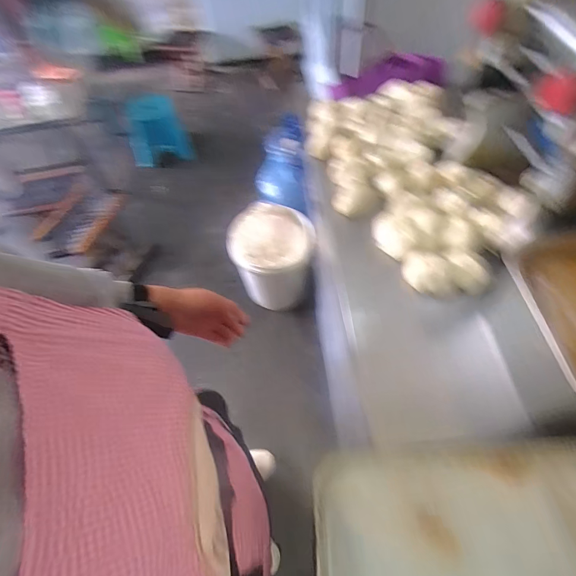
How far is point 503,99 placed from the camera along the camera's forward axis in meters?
0.658

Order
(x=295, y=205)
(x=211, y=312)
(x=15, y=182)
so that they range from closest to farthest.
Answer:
(x=211, y=312) → (x=295, y=205) → (x=15, y=182)

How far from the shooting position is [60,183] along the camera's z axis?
5.494ft

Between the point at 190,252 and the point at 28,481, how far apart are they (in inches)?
66.91

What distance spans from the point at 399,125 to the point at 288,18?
180.0 centimetres

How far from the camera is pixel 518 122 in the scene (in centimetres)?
69.9

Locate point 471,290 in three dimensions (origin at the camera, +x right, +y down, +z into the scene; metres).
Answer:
(0.320, 0.004, 0.602)

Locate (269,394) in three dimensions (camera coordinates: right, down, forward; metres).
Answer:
(-0.071, 0.417, 1.346)

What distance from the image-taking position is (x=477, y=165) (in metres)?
0.704

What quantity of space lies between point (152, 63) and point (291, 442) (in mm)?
2456

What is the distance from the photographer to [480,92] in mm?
659

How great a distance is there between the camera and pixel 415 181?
724mm

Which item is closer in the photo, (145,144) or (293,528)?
(293,528)

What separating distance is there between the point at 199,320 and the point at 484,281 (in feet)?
1.583

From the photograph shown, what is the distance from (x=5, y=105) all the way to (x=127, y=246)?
2.732 feet

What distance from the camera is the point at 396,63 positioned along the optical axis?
3.579 ft

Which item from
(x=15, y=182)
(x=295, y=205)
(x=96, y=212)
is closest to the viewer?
(x=295, y=205)

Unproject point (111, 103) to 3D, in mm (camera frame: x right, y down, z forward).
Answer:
(-972, -1017, 1899)

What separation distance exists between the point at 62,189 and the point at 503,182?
1831 millimetres

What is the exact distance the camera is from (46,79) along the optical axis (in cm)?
165.3

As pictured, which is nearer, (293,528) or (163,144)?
(293,528)

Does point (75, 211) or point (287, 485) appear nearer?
point (287, 485)

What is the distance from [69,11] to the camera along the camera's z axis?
2046 millimetres
